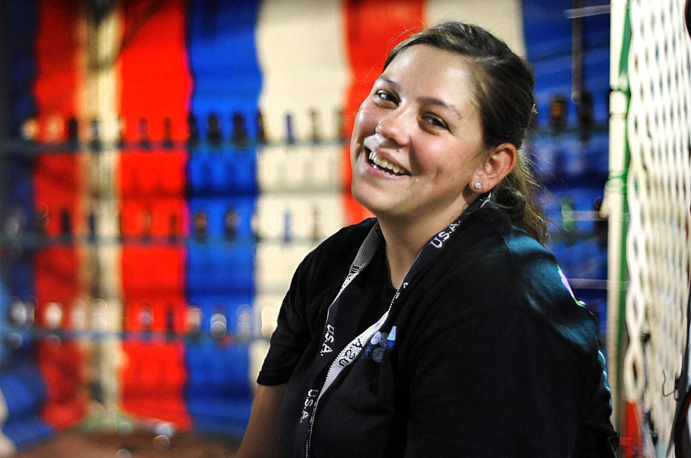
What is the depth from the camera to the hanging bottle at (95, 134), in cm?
314.3
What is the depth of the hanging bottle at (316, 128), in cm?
300.8
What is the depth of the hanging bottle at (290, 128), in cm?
298.2
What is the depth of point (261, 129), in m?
3.014
